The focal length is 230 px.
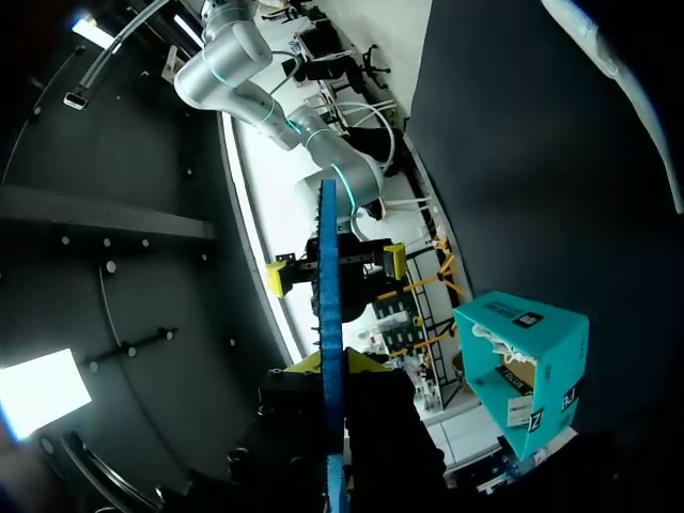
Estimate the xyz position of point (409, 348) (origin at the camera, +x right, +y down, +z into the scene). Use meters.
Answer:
(0.850, 1.053, 2.507)

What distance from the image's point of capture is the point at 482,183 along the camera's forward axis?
1.522 ft

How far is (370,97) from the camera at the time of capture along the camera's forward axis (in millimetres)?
3036

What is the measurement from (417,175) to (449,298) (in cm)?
185.9

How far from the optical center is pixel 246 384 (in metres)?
2.764

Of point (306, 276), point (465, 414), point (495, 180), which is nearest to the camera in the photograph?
point (306, 276)

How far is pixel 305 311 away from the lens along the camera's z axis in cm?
336.5

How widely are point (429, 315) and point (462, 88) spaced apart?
10.450ft

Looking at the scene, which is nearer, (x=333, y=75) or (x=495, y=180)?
(x=495, y=180)

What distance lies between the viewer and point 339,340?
0.239ft

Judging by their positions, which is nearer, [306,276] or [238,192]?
[306,276]

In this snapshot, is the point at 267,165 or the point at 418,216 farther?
the point at 267,165

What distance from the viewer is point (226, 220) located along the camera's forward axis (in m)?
3.041

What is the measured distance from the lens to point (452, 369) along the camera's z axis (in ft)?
10.018

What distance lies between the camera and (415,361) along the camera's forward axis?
116.34 inches

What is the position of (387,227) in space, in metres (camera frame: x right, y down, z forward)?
(0.664, -0.488, 3.078)

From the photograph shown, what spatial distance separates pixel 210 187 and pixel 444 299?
4016 millimetres

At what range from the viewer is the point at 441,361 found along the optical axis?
10.075 feet

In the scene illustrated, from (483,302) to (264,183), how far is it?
138.75 inches

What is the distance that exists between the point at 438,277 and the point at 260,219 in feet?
8.875

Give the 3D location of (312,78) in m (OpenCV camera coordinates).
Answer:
(-0.361, -2.445, 2.257)

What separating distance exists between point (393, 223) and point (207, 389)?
326.9 cm

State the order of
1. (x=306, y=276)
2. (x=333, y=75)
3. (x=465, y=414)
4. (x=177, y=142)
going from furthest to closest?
(x=177, y=142), (x=465, y=414), (x=333, y=75), (x=306, y=276)
